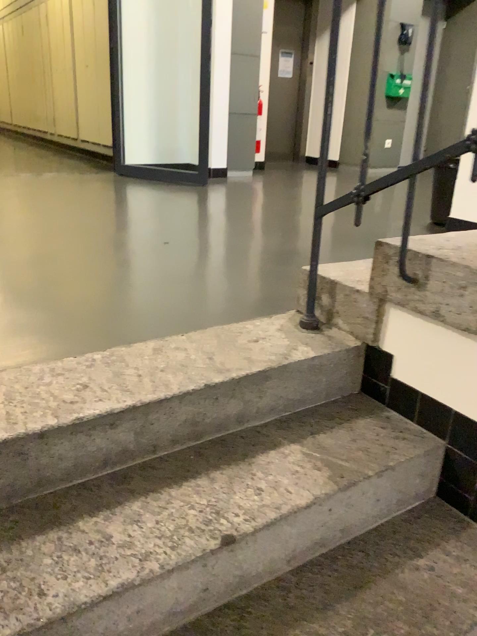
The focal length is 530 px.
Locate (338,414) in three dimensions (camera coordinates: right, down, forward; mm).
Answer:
(276, 285, 1450)

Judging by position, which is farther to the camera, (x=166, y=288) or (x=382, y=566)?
(x=166, y=288)

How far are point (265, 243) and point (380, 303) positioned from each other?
3.99ft

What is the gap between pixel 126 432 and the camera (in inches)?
46.0

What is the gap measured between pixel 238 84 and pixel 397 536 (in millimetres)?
4445

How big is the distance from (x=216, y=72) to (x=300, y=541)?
4.21 m

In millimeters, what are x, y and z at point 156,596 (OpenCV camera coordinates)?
(-146, 516, 954)

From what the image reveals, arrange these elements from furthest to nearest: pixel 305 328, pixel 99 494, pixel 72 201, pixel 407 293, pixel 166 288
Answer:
1. pixel 72 201
2. pixel 166 288
3. pixel 305 328
4. pixel 407 293
5. pixel 99 494

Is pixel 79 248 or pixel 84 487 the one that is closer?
pixel 84 487

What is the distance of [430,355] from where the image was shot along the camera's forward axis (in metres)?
1.34

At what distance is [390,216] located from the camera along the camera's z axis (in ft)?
10.6

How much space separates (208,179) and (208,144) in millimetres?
358

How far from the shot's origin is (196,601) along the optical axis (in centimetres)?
102

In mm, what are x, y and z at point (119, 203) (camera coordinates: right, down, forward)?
(-773, -701, 3447)

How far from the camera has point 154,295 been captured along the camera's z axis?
1813 millimetres

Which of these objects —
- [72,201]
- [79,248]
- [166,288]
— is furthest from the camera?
[72,201]

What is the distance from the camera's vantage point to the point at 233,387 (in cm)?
131

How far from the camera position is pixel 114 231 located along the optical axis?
271 cm

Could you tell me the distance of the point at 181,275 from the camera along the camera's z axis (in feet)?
6.72

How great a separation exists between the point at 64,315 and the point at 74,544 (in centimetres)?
79

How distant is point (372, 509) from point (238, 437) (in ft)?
1.19

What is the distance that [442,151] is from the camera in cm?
110
